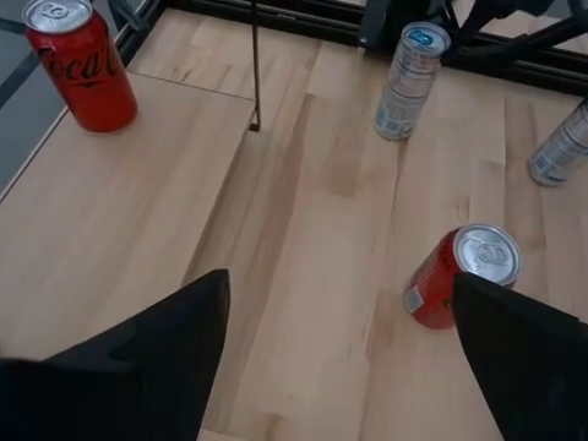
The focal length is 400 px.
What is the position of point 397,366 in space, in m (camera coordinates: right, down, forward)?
(0.100, 0.141, 0.375)

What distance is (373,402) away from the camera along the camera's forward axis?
359 millimetres

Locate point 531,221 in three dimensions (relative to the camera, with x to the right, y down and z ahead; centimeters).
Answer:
(28.6, 0.1, 46.1)

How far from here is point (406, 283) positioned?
41.7 cm

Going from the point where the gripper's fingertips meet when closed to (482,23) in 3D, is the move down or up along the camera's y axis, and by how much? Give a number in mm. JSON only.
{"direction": "up", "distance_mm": 204}

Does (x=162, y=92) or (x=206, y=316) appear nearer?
(x=206, y=316)

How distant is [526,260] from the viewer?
17.14 inches

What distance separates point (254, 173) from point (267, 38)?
0.25m

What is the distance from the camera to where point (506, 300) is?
0.279 ft

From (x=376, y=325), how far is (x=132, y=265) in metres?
0.24

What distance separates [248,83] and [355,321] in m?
0.35

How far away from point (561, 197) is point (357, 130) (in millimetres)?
273

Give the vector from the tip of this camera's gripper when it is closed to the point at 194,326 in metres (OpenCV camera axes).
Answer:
(-0.035, 0.000, -0.032)

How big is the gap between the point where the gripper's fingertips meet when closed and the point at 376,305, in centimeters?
31.1

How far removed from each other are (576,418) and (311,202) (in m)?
0.40

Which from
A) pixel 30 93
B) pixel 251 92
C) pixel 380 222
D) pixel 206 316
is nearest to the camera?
pixel 206 316

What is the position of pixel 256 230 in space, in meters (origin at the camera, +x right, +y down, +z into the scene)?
(-0.041, 0.012, 0.441)

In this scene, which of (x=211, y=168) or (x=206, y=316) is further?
(x=211, y=168)

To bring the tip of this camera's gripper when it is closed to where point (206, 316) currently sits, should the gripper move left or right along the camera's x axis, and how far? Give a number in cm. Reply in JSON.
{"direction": "left", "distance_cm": 3.4}

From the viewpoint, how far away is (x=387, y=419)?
1.157 ft

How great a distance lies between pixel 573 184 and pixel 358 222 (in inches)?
11.63

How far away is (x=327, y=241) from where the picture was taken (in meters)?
0.44

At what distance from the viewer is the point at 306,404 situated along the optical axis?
35.6 centimetres

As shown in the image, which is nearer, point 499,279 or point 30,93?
point 499,279

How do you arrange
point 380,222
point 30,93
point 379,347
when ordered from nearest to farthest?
point 379,347, point 380,222, point 30,93

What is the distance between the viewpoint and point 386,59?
1.937 ft

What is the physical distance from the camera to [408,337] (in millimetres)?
389
